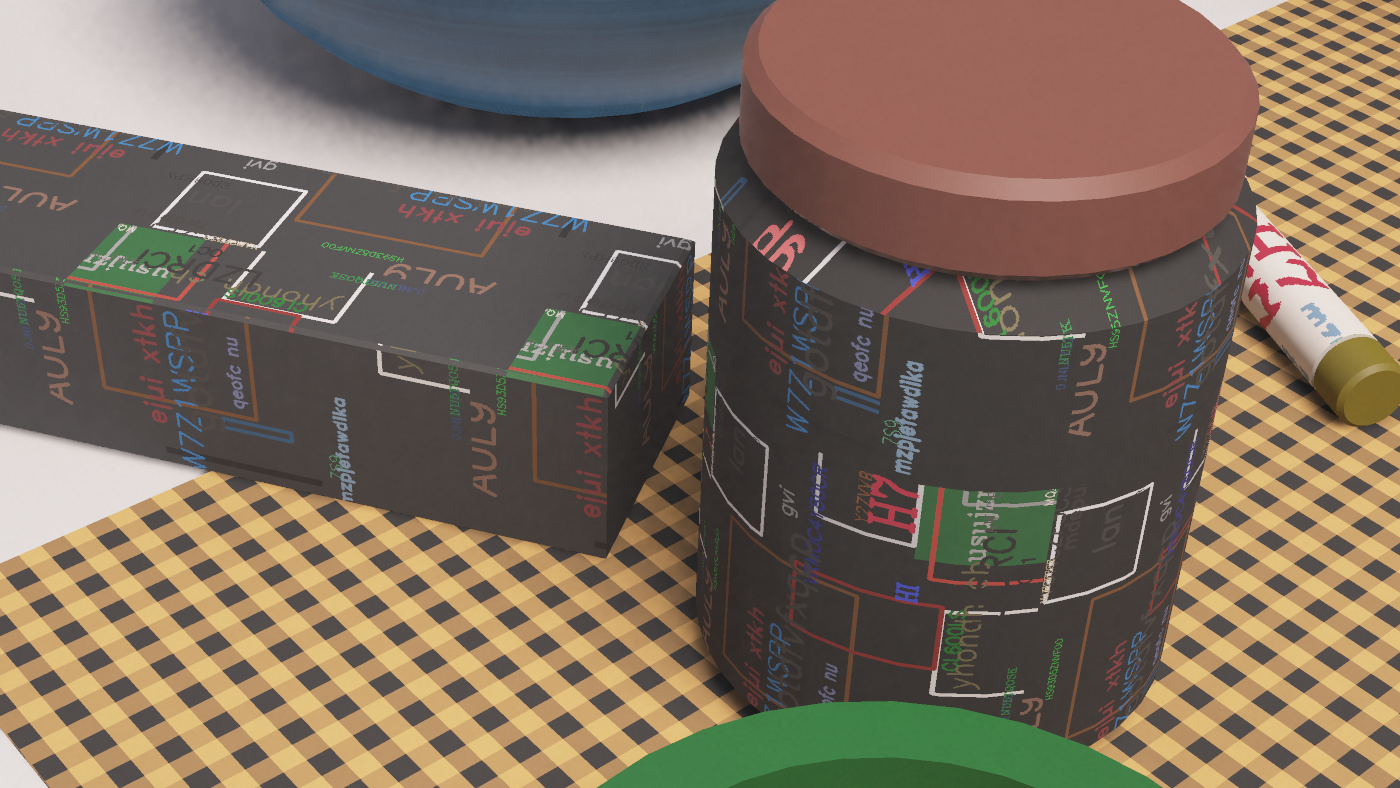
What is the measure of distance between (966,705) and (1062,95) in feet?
0.294

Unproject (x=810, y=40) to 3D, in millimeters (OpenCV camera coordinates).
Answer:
(15, -48, 293)

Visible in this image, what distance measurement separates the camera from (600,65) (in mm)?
436

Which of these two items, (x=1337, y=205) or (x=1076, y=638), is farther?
(x=1337, y=205)

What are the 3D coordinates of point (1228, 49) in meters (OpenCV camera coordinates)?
(0.072, -0.047, 0.295)

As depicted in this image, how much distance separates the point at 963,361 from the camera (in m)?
0.277

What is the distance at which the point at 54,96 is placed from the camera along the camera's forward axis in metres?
0.489

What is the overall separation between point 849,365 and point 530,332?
8.9 cm

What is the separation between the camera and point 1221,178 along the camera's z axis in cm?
27.8

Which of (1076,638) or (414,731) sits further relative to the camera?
(414,731)

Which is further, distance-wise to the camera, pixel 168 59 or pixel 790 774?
pixel 168 59

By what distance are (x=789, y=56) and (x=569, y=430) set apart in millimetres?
87

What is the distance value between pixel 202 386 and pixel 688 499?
86mm

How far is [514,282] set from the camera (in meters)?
0.370

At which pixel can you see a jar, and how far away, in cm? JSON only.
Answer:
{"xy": [967, 349], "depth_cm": 27.5}

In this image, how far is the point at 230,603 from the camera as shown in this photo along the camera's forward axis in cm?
35.5

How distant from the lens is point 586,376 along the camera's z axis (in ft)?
1.143

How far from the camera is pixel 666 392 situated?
0.385 m
